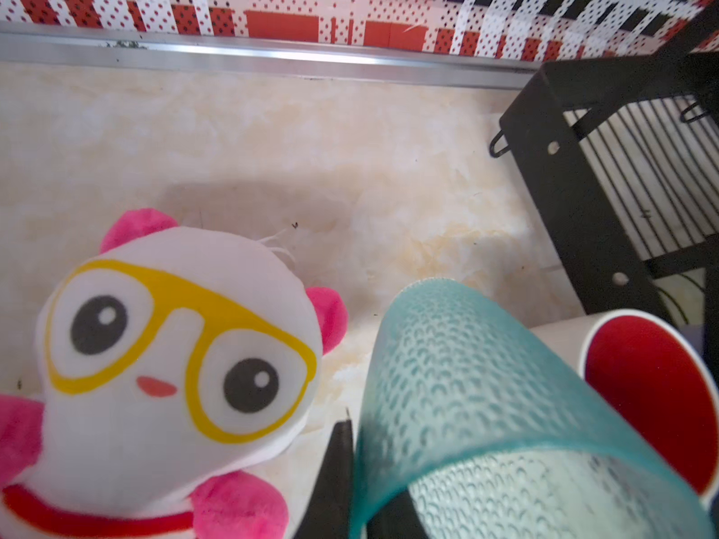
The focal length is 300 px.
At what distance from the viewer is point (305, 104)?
0.254m

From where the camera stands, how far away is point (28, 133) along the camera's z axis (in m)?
0.200

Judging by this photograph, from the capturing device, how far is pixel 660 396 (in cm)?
17.5

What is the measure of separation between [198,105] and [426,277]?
0.216m

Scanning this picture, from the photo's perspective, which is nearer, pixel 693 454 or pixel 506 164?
pixel 693 454

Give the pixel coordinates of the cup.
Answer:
(458, 383)

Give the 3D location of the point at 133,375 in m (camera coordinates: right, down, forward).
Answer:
(-0.078, 0.034, 0.104)

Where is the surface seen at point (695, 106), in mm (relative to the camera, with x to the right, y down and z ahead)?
(383, -174, 344)

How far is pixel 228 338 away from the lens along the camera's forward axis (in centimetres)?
11.8

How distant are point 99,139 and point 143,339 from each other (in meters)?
0.182

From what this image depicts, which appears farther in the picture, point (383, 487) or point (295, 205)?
point (295, 205)

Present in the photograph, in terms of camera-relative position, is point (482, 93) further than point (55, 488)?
Yes

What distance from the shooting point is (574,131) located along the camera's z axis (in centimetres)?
20.7

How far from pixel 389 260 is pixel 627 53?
0.425m

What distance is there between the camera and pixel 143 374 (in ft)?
0.344

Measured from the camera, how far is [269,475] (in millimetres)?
176

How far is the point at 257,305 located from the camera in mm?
129

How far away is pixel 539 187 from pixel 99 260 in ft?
0.913
